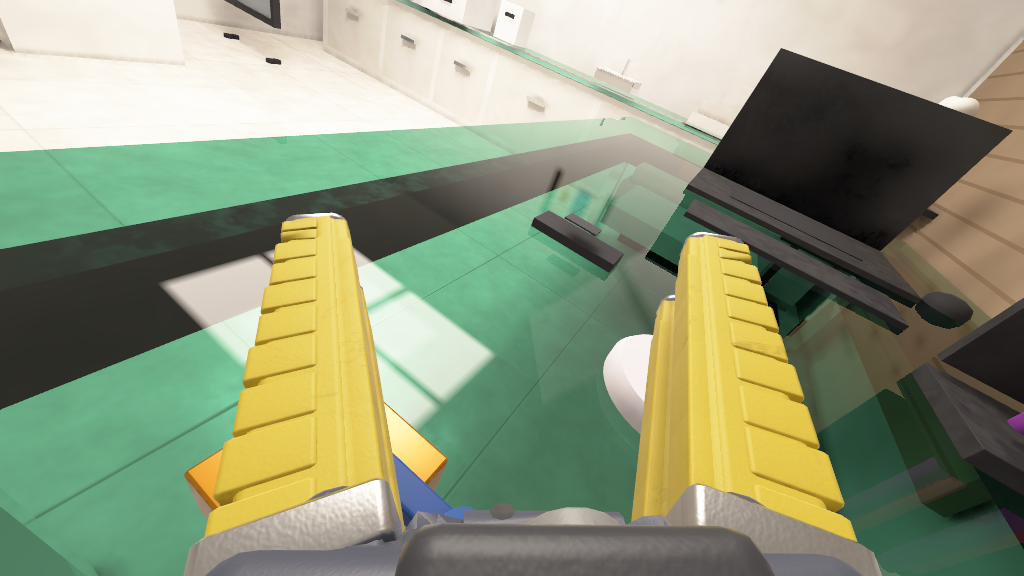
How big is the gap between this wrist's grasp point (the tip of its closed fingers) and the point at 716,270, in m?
0.070

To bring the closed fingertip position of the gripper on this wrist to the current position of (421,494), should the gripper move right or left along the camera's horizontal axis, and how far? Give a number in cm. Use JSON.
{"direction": "left", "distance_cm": 4.0}

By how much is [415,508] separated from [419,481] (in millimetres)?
11

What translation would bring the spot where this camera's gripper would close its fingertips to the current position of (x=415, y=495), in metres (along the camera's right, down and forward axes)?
(-0.042, 0.094, 0.006)

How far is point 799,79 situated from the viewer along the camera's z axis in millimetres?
1328

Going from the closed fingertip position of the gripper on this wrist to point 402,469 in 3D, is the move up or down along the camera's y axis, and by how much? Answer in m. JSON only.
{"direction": "down", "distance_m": 0.086}

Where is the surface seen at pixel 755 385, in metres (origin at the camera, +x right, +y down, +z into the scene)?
(0.052, 0.021, 0.077)

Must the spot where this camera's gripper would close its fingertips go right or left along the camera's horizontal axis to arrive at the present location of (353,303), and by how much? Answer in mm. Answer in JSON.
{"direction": "left", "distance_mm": 42}

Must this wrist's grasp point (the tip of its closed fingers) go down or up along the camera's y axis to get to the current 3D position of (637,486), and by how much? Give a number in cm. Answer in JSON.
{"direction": "down", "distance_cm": 6.1}

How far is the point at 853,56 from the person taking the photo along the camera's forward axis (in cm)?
265.2

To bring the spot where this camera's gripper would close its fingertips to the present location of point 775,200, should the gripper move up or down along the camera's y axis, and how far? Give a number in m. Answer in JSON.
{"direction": "up", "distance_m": 0.354}

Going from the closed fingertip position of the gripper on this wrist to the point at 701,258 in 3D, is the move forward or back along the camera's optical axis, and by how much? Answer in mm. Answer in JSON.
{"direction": "back", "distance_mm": 26}

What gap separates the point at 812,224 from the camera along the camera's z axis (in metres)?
1.355

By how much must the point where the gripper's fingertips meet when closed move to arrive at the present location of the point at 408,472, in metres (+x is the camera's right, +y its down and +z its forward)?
(-0.047, 0.088, 0.012)

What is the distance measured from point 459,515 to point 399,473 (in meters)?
0.031

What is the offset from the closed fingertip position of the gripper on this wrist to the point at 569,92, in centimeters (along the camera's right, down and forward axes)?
(47.9, -162.9, 289.4)

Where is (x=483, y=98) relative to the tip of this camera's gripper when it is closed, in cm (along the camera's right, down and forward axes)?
(-27.4, -179.9, 331.7)

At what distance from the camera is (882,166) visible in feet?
4.272

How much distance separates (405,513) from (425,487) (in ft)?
0.039

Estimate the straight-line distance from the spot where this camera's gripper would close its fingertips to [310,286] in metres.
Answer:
0.076
